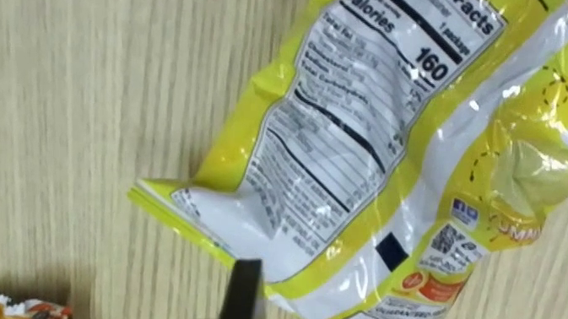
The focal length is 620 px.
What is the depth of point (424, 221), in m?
0.195
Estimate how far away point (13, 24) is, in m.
0.230
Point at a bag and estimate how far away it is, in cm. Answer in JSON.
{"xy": [373, 139], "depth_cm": 19.8}
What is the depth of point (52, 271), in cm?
26.7
